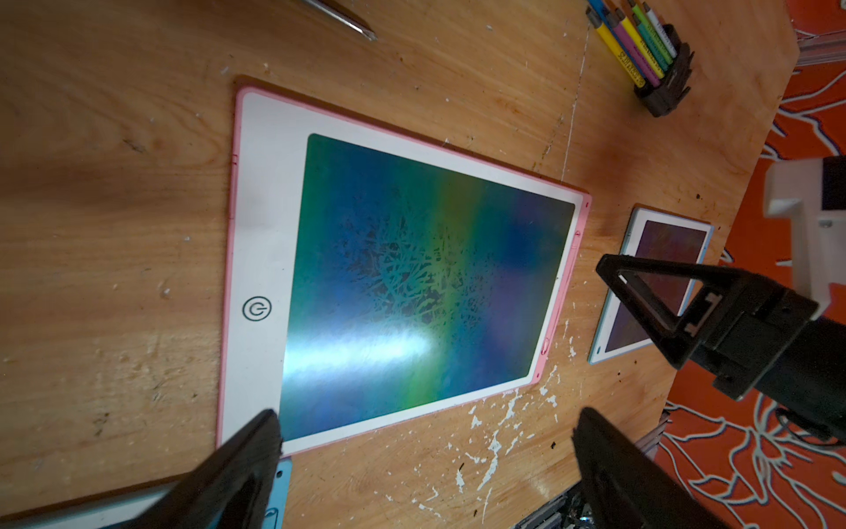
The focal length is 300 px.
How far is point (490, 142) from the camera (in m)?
0.205
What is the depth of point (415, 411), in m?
0.233
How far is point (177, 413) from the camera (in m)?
0.147
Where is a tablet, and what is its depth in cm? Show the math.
Position in the image: (403, 252)
Edges: (337, 439), (416, 139)
Size in pixels = sqrt((416 - 337)**2 + (439 - 139)**2) = 310 px
True size ~ 18.8 cm
Depth = focal length * true size / size in pixels = 300 * 18.8 / 310 = 18.2 cm
